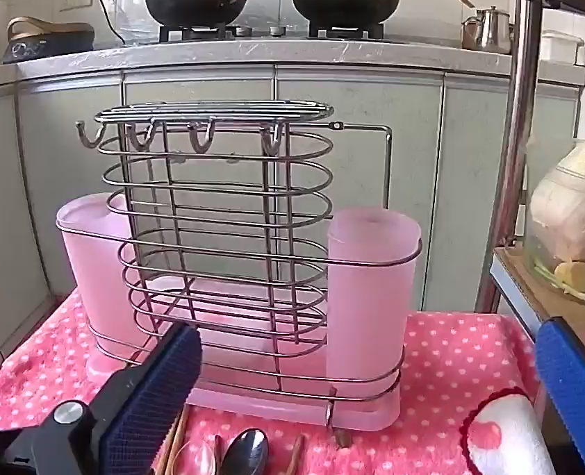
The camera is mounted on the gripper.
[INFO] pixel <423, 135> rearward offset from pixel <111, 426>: 34.8 inches.
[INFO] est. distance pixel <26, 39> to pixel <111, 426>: 50.6 inches.
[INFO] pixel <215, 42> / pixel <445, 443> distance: 35.9 inches.
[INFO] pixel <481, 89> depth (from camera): 35.3 inches.
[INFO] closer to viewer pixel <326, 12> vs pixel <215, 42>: Pixel <215, 42>.
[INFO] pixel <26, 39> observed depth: 37.5 inches.
